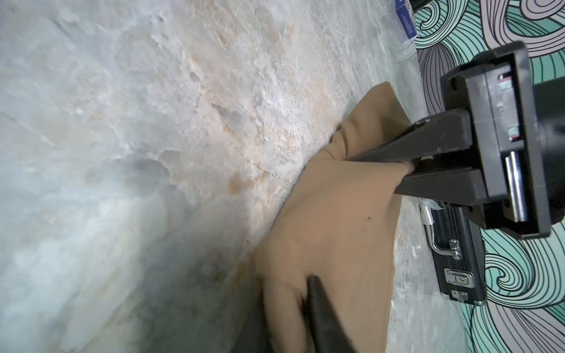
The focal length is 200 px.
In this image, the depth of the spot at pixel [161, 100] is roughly 3.6 in.
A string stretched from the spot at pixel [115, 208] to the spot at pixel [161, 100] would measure 1.9 in.
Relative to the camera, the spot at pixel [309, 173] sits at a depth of 5.8 in.
